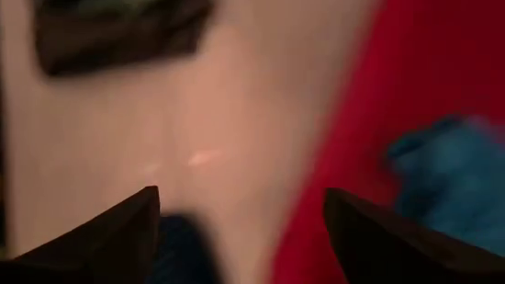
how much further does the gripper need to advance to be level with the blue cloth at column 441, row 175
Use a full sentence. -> For the fingertips to be even with the blue cloth at column 441, row 175, the arm must advance 15.6 cm.
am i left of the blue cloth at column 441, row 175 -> Yes.
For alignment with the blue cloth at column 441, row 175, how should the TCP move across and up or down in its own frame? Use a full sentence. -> The in-plane displacement from the gripper axis to the blue cloth at column 441, row 175 amounts to 20.4 cm to the right and 6.5 cm down.
